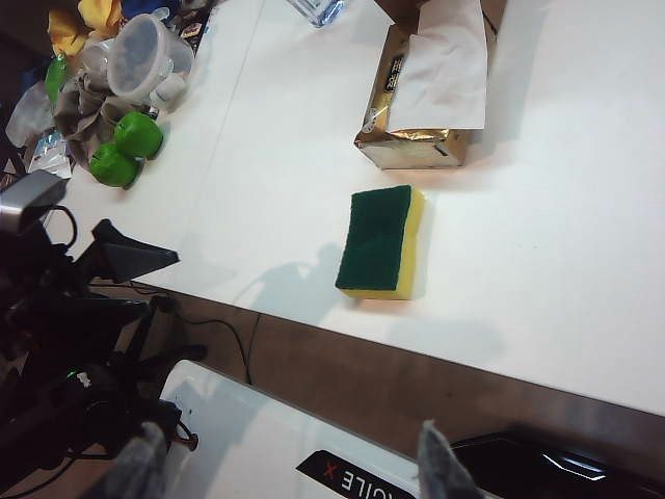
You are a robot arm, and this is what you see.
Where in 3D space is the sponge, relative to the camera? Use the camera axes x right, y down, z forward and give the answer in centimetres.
[3.6, 1.8, 43.1]

